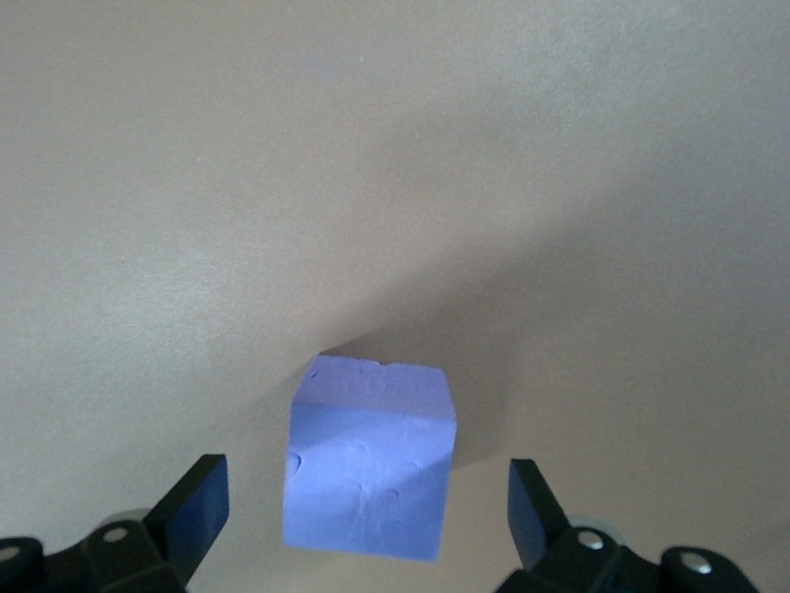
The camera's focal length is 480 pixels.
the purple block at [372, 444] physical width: 6 centimetres.
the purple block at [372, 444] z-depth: 17 centimetres.
